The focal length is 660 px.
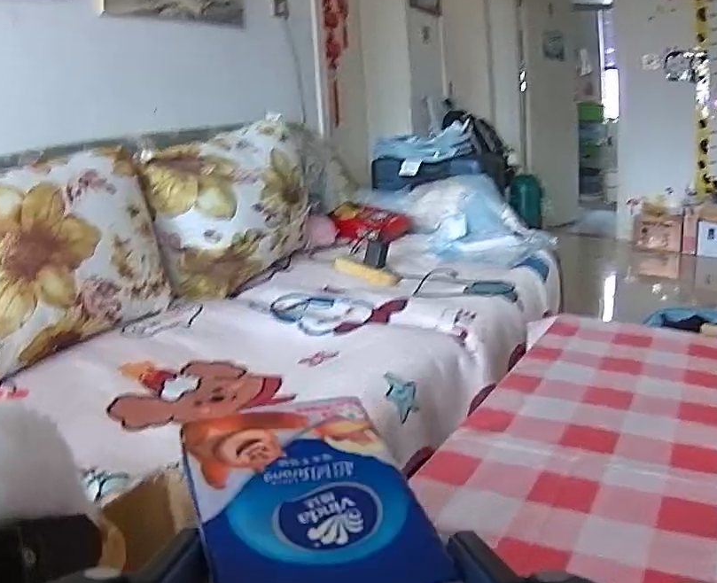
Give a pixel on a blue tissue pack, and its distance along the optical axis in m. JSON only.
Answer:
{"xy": [327, 523], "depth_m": 0.120}

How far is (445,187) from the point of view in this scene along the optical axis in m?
1.780

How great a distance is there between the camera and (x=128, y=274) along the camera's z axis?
1089 mm

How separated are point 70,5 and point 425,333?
1.016 metres

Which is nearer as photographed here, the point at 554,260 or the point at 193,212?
the point at 193,212

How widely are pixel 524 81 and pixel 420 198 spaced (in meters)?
2.256

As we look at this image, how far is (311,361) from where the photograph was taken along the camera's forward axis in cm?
100.5

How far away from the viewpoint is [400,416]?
877 mm

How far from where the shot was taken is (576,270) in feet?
10.141

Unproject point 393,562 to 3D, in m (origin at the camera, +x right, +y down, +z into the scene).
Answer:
(0.007, 0.048, 0.112)

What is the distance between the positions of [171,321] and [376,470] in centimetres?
105.6

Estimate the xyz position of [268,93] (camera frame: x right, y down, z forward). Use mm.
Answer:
(-259, -594, 1897)

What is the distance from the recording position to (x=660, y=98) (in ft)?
10.993

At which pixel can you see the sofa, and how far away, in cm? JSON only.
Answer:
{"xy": [247, 354], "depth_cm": 105.1}

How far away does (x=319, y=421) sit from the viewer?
14.8cm

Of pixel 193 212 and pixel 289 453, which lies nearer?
pixel 289 453

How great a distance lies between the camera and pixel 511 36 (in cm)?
356.6

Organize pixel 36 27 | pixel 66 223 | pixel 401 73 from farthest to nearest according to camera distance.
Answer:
pixel 401 73 > pixel 36 27 > pixel 66 223

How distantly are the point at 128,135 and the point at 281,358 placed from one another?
2.435ft
